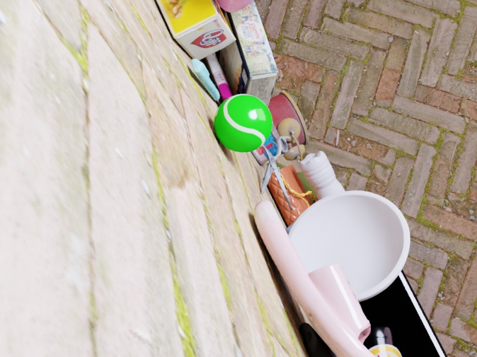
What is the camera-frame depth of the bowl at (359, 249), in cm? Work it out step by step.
Opposite edges: (301, 214), (401, 271)
Actual size parallel to the image plane: about 13.7 cm
Size in the image = sqrt((401 - 301)^2 + (271 - 214)^2) = 115 px
Focal length: about 650 px
Distance = focal length * actual size / size in the image = 650 * 13.7 / 115 = 77.4 cm
